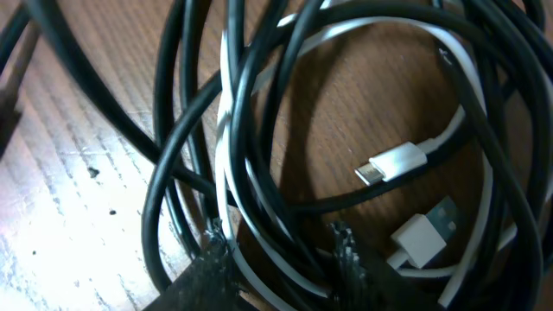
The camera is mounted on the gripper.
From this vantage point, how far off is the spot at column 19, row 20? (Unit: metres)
0.104m
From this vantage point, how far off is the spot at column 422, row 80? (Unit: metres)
0.105m
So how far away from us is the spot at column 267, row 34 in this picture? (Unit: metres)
0.086m
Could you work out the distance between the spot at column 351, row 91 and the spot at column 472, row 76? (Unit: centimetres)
3.8cm
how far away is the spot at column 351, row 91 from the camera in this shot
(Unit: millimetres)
105mm
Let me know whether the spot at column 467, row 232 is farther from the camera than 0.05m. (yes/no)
Yes
